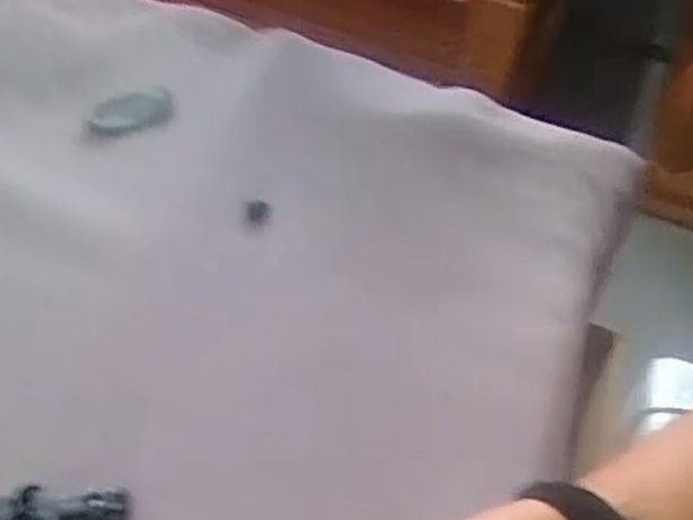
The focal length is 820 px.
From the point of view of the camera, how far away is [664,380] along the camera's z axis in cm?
72.9

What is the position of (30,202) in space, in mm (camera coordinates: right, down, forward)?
(-170, -31, 442)

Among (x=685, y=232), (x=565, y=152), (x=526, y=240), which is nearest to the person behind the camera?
(x=526, y=240)

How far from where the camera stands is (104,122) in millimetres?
523

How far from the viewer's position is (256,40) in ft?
2.04

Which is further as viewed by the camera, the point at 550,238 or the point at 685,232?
the point at 685,232

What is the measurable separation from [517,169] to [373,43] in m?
1.05

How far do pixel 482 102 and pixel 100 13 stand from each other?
0.29m

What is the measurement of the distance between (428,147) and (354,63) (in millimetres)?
136

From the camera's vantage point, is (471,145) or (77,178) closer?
(77,178)

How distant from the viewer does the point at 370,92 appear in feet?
2.03

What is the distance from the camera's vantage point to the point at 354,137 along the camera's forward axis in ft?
1.67

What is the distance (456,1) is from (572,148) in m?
0.82

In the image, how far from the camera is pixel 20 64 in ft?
1.72

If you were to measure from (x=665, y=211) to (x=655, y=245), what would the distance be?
0.07 meters

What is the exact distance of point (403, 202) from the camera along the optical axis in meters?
0.48

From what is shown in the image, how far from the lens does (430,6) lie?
132.1 centimetres

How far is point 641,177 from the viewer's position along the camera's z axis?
1.887ft

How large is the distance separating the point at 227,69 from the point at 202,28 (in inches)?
1.50

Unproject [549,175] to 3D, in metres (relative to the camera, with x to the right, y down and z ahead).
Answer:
(0.127, -0.053, 0.510)

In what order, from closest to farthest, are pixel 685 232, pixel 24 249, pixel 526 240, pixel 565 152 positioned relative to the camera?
pixel 24 249
pixel 526 240
pixel 565 152
pixel 685 232

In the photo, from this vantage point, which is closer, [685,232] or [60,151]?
[60,151]

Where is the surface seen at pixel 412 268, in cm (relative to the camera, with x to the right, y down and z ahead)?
(3.6, 0.5, 44.2)
